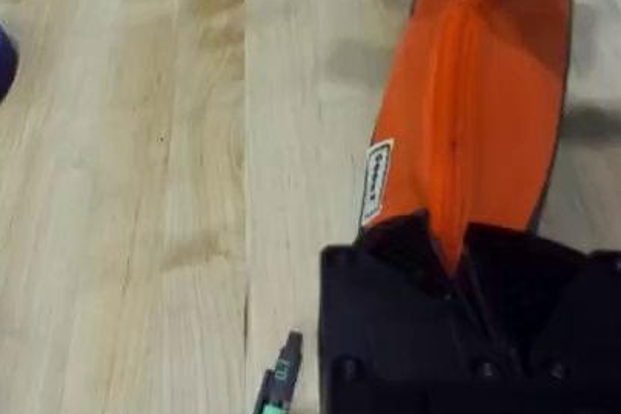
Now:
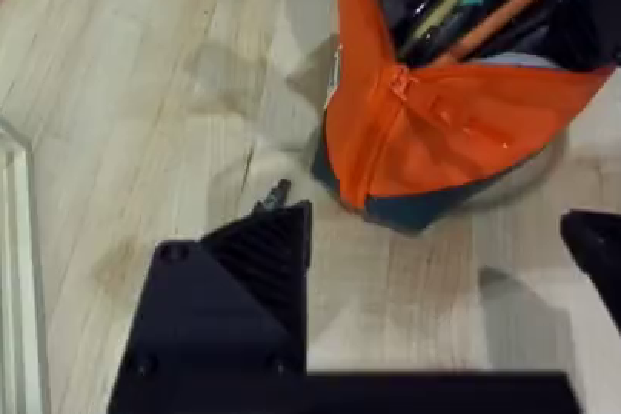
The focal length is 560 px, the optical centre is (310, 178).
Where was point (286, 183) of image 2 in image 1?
[297, 338]
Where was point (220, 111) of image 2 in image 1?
[200, 258]
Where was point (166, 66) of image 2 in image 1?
[127, 215]
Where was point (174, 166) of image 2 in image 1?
[156, 343]
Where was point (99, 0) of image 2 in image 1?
[38, 153]
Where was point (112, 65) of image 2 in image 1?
[64, 228]
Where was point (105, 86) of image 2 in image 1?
[59, 257]
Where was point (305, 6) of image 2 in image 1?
[273, 106]
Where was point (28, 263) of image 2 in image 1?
out of view
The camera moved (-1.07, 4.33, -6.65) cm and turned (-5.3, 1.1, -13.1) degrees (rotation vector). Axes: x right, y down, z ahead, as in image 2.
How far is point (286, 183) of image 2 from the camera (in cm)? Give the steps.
In image 1: (297, 338)
Lens distortion: small
With the camera's turn undone = (297, 338) rotated by (5.3, -1.1, 13.1) degrees = (257, 276)
Shift in y = 276 - 183 = 93 px
Pixels from centre = 276 - 178 = 98 px
Depth = (focal length × move down - pixels from centre × move ahead) / shift = (560 × 4.33 - 98 × (-6.65)) / 93 = (2424.8 - (-651.7)) / 93 = 3076.5 / 93 = 33.1 cm
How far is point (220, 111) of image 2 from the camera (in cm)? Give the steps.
In image 1: (200, 258)
Lens distortion: small
With the camera's turn undone = (200, 258) rotated by (5.3, -1.1, 13.1) degrees = (180, 178)
Shift in y = 178 - 111 = 67 px
Pixels from centre = 178 - 178 = 0 px
Depth = (focal length × move down - pixels from centre × move ahead) / shift = (560 × 4.33 - 0 × (-6.65)) / 67 = (2424.8 - 0) / 67 = 2424.8 / 67 = 36.2 cm
